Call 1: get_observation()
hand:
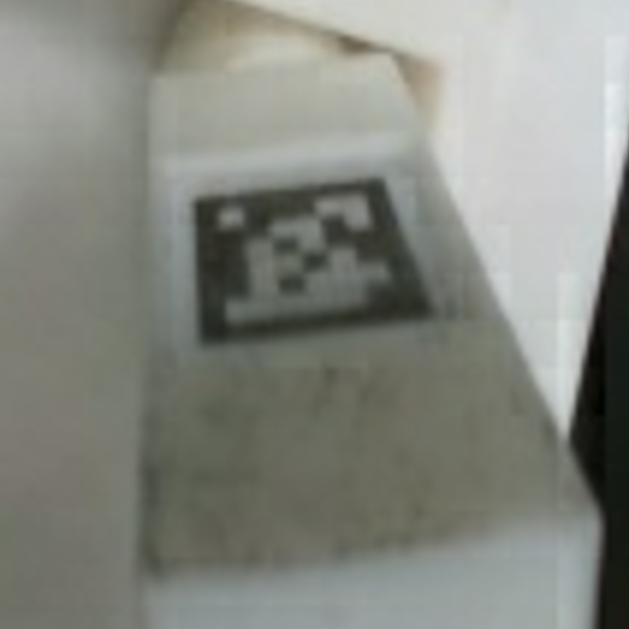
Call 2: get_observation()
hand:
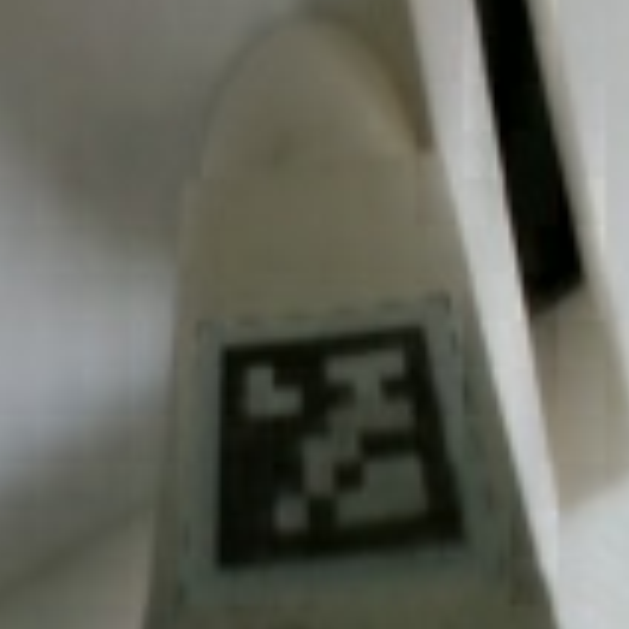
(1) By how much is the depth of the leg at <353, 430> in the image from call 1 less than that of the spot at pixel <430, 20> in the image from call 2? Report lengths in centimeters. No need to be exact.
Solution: 4 cm
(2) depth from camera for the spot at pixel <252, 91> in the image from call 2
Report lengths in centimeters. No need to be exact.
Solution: 12 cm
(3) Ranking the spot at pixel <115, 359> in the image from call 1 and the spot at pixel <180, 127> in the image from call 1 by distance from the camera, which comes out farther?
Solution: the spot at pixel <115, 359> in the image from call 1
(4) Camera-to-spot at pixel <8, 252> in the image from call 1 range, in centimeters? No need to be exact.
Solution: 15 cm
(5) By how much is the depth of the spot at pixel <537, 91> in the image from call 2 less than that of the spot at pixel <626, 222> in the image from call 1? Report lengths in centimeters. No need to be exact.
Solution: 4 cm
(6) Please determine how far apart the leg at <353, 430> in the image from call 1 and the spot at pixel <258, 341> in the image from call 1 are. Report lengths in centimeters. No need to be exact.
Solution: 1 cm
